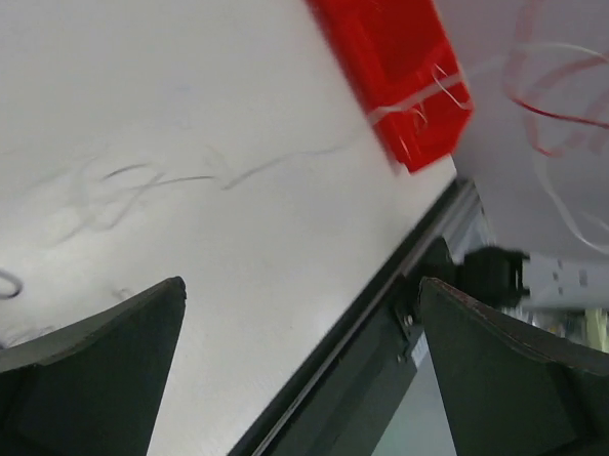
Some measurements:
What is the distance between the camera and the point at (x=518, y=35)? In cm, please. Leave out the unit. 66
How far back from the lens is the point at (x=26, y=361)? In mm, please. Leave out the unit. 73
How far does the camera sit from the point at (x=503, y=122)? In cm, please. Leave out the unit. 74
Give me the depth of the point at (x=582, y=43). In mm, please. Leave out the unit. 616
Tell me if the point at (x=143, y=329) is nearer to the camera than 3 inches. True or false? false
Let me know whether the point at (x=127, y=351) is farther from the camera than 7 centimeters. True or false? true
